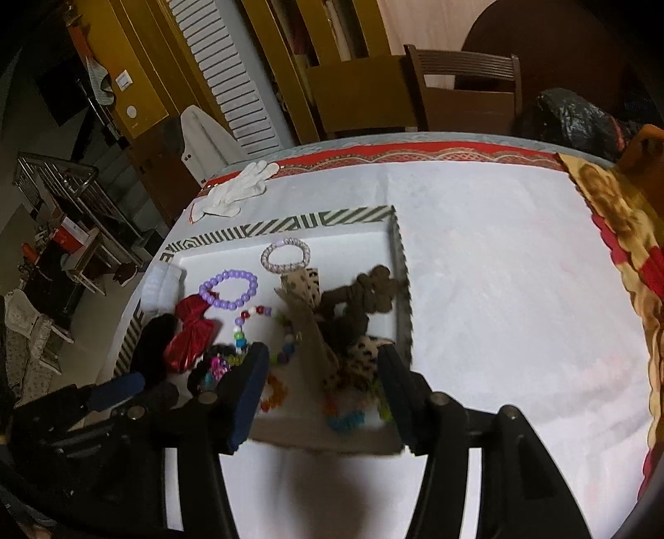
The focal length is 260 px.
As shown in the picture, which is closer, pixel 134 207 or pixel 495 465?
pixel 495 465

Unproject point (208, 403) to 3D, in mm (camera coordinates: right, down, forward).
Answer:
(-37, 40, 71)

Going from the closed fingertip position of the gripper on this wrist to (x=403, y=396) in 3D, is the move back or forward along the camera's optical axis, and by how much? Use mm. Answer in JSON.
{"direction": "back", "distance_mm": 50}

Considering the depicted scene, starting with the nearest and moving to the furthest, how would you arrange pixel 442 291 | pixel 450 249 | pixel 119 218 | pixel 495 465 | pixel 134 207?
pixel 495 465, pixel 442 291, pixel 450 249, pixel 119 218, pixel 134 207

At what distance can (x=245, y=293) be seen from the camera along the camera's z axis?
0.274 meters

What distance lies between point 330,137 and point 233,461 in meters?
0.964

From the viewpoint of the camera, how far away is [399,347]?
0.194 metres

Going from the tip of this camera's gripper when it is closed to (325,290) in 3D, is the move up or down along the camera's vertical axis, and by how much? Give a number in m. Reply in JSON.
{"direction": "up", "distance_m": 0.030}

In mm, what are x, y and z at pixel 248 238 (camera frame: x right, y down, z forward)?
(-92, -58, 313)

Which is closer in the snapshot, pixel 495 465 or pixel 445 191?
pixel 495 465

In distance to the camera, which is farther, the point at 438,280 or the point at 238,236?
the point at 238,236

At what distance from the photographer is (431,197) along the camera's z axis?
29.4 centimetres

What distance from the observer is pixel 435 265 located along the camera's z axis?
0.238 meters

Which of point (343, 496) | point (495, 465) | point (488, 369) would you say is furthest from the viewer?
point (488, 369)

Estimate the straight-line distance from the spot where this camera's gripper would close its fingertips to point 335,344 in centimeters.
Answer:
7.1

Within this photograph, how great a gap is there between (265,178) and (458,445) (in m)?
0.471

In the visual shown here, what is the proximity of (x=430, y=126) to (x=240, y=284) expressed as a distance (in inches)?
29.20

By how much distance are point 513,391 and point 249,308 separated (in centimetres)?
26.5

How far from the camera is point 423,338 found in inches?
7.88

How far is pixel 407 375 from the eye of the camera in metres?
0.089

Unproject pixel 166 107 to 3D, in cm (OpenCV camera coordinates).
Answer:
(-63.0, -72.0, 70.3)

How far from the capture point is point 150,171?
2.768 feet

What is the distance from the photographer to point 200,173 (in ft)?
2.820

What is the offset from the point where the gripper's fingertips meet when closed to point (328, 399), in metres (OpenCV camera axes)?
(0.005, 0.056, 0.057)

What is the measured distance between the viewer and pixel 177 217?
101.5cm

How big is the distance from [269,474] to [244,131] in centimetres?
113.1

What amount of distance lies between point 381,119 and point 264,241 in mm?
716
